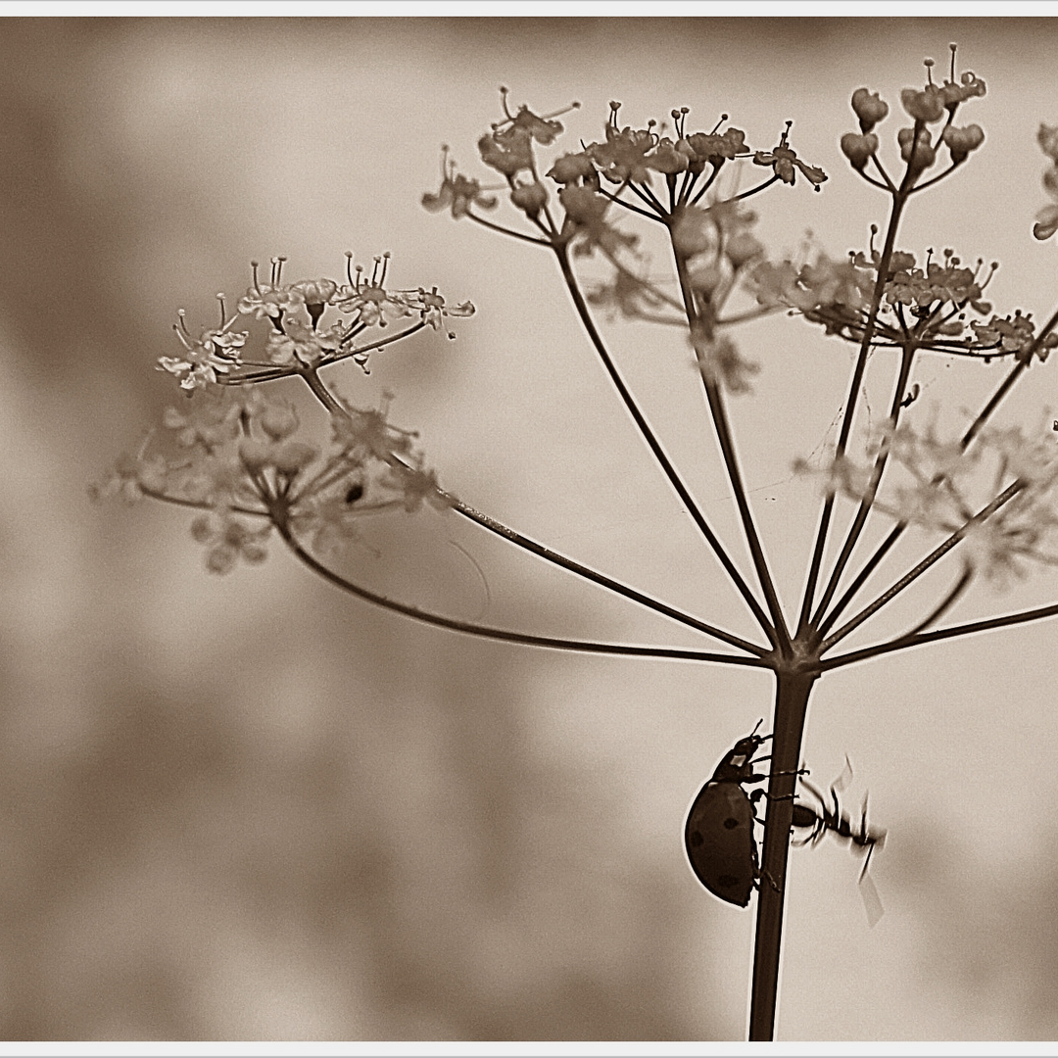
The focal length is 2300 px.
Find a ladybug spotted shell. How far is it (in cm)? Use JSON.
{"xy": [722, 841], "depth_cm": 11.3}
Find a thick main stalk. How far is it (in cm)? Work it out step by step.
Location: (779, 841)
Opposite edges: (759, 1037), (794, 674)
Apparent span = sqrt((794 - 759)^2 + (1037 - 674)^2) = 365 px
True span ≈ 1.8 cm
Depth = focal length * true span / apparent span = 2300 * 1.8 / 365 = 11.3 cm
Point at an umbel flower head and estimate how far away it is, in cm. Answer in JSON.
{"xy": [1031, 512], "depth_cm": 9.8}
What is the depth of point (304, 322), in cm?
11.2
